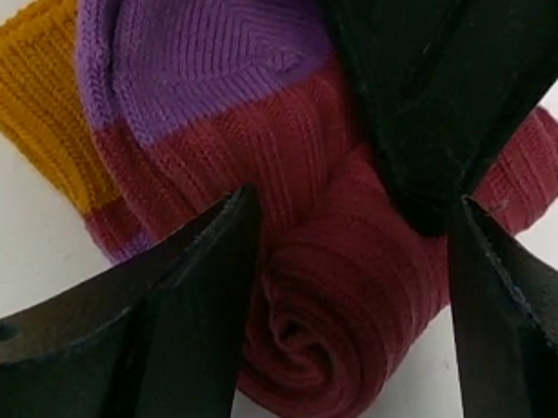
range to the socks at [328, 302]: 5.7 inches.
the spot at pixel [199, 235] z-depth: 4.7 inches.
range to the spot at pixel [302, 362]: 6.0 inches.
the spot at pixel [182, 264] z distance from camera: 4.2 inches.
